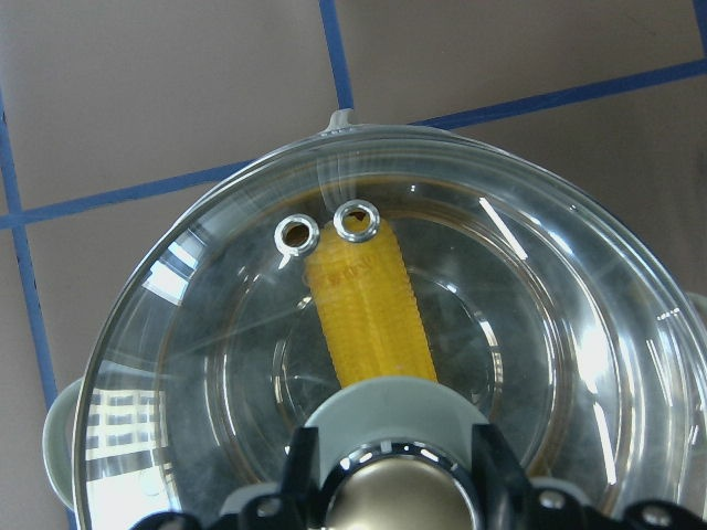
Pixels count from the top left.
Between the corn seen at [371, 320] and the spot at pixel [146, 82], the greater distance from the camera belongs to the spot at pixel [146, 82].
